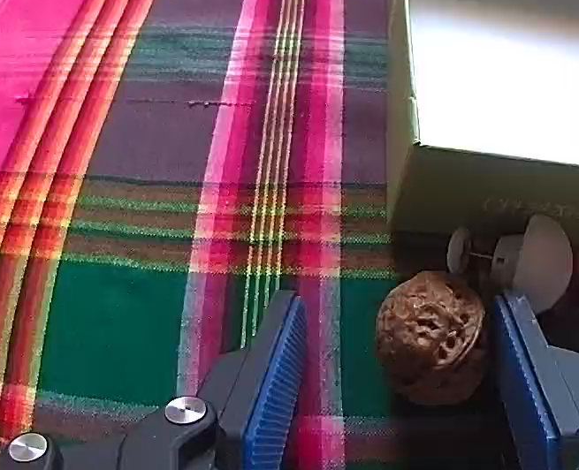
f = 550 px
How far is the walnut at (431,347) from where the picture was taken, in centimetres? approximately 10.8 centimetres
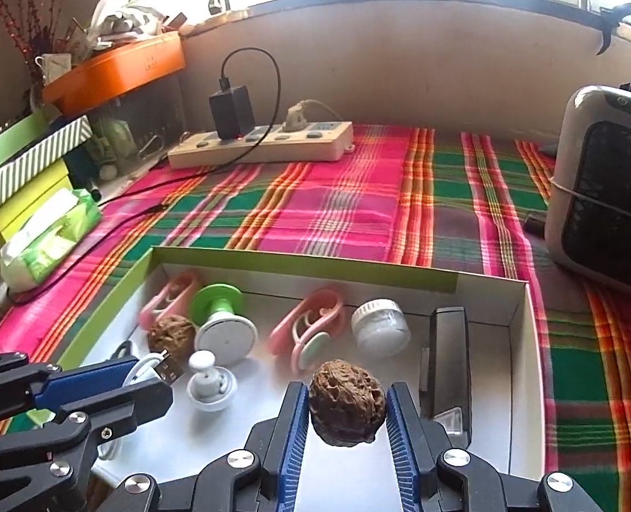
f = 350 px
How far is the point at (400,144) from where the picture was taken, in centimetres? approximately 40.4 centimetres
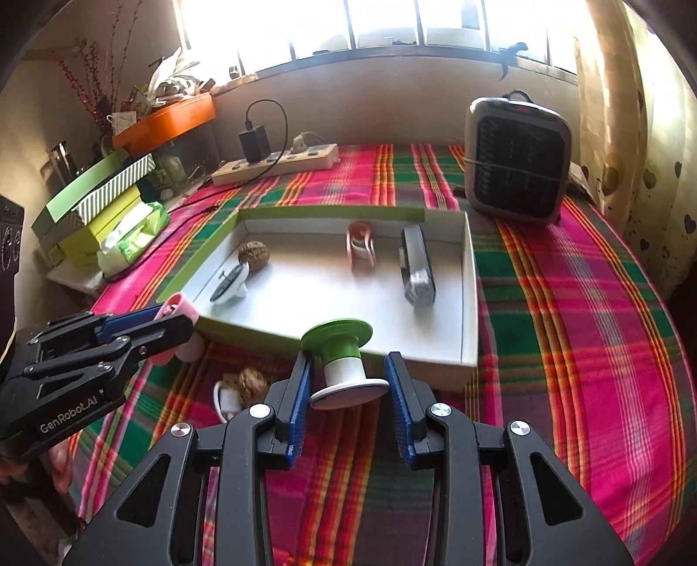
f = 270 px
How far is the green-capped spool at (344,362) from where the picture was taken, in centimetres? approximately 10.6 centimetres
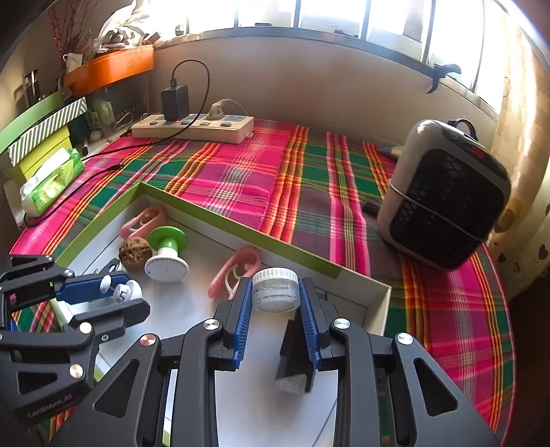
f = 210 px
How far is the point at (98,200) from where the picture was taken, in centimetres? approximately 21.0 centimetres
